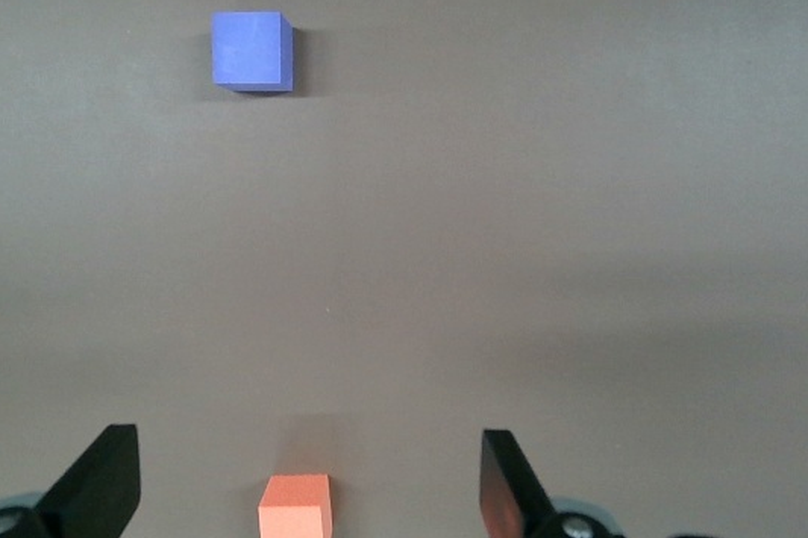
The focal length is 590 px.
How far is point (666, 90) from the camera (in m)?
0.542
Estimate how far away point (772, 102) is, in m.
0.537
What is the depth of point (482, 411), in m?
0.591
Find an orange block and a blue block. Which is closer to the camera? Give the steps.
Orange block: at (294, 505), depth ≈ 55.9 cm
Blue block: at (250, 41), depth ≈ 49.9 cm
Compare the depths: 49.9 < 55.9
Answer: blue block
